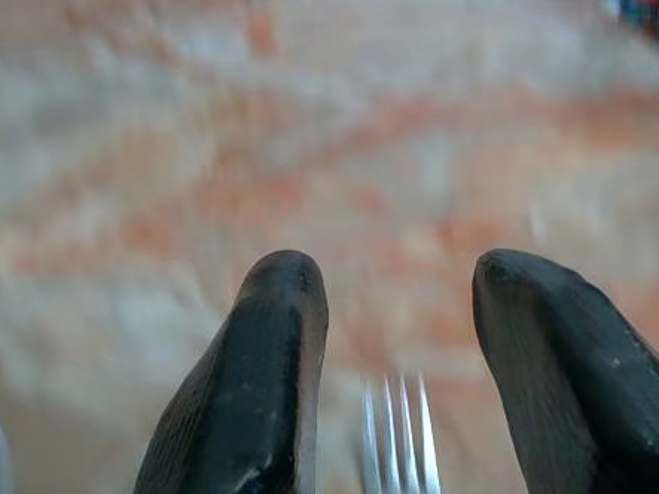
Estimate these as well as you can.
Prompt: Locate the fork with one point.
Response: (403, 481)

